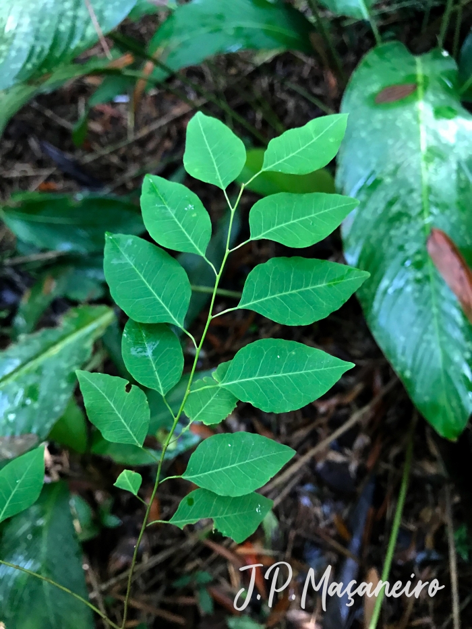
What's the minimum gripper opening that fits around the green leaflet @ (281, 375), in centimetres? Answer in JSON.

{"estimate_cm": 2.9}

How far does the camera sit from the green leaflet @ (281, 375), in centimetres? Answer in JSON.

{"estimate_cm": 19.8}

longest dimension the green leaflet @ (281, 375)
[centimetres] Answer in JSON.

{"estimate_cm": 5.2}

